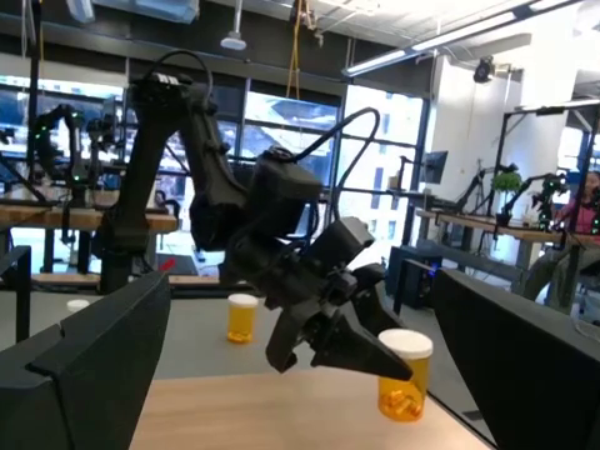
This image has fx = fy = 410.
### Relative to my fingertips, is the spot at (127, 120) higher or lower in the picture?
higher

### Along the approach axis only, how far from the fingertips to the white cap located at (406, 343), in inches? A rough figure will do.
8

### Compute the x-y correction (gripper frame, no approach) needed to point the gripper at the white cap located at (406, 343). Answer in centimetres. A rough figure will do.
right: 11, down: 17

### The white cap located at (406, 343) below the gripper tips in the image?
yes

